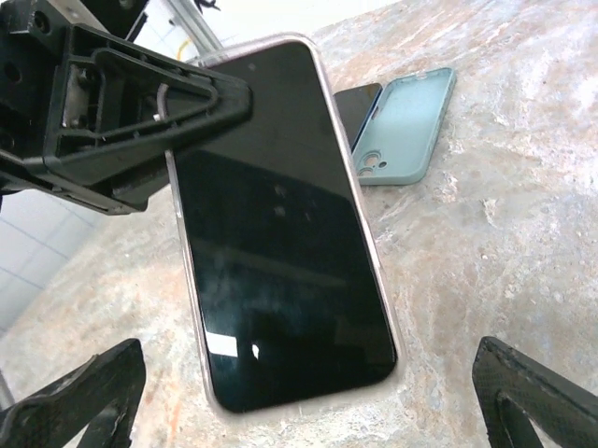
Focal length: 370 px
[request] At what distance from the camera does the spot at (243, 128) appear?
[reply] 15.0 centimeters
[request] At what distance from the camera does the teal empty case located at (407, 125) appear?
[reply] 35.1 centimeters
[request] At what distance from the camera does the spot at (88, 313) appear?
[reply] 45.8 centimeters
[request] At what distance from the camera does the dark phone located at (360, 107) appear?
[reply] 40.1 centimeters
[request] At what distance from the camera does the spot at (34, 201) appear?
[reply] 61.1 centimeters
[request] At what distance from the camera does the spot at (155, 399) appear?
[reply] 30.7 centimeters
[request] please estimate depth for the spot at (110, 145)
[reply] 14.1 centimeters
